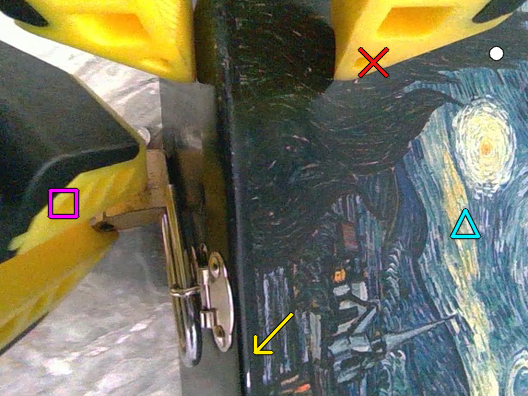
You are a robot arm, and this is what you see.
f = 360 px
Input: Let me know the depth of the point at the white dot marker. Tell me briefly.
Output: Close to 4.7 in.
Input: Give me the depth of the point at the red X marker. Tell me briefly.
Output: It's 3.1 in away.
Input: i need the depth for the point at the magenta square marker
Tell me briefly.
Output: Close to 3.1 in.
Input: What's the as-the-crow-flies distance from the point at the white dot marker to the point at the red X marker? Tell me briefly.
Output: Just about 2.7 in.
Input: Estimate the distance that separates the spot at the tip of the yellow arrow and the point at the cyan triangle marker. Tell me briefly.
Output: That's roughly 2.9 in.
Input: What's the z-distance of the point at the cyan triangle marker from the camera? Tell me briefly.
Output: Its depth is about 4.3 in.
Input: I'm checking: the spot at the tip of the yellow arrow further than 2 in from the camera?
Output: Yes
